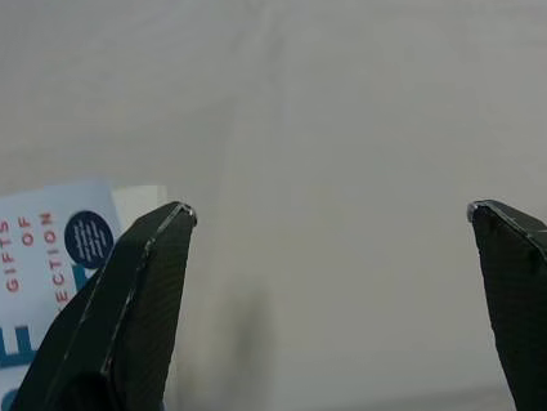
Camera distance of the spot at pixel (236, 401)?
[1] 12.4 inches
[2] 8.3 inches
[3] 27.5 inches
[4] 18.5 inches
1

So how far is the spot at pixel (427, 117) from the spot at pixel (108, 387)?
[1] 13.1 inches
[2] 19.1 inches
1

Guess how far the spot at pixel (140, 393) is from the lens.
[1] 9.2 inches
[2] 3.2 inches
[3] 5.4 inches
2

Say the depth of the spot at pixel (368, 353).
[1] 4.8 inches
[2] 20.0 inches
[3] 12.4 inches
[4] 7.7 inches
3

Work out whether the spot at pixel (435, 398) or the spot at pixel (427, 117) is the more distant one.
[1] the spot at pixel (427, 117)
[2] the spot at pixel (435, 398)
1

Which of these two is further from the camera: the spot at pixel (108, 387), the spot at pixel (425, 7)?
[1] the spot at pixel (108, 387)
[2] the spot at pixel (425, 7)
2

